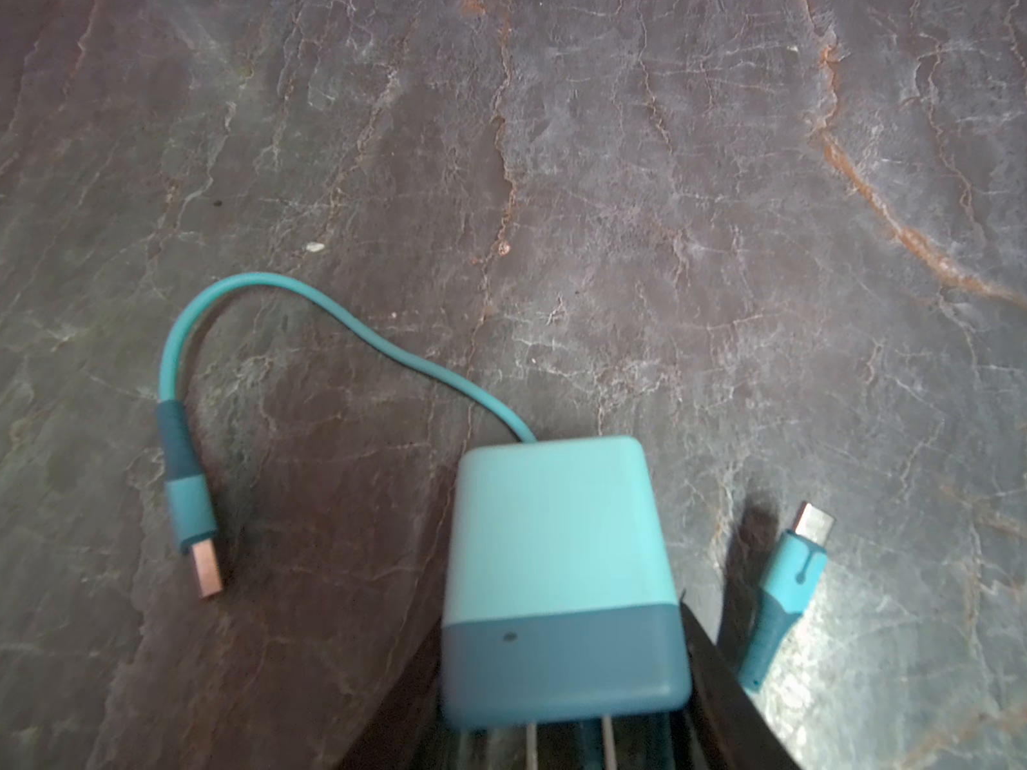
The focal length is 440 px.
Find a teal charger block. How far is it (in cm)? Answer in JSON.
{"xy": [563, 639], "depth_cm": 7.0}
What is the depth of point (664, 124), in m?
0.16
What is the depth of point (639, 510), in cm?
8.3
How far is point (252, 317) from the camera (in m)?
0.14
